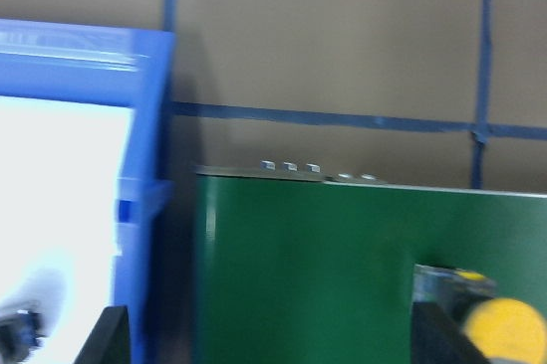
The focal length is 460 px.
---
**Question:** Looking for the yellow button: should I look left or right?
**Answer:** right

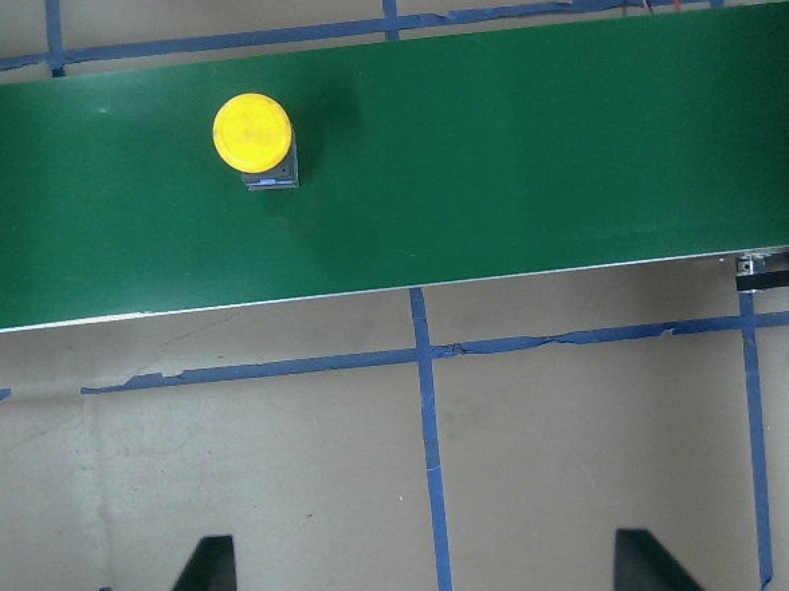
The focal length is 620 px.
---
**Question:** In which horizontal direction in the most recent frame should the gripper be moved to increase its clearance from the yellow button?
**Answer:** right

